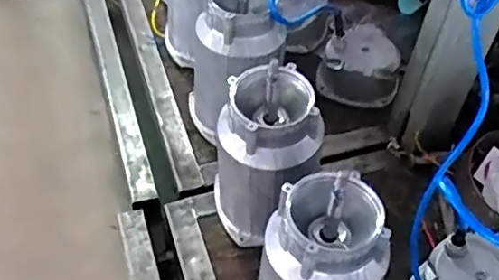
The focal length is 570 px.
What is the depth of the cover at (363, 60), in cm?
93.4
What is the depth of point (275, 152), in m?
0.627
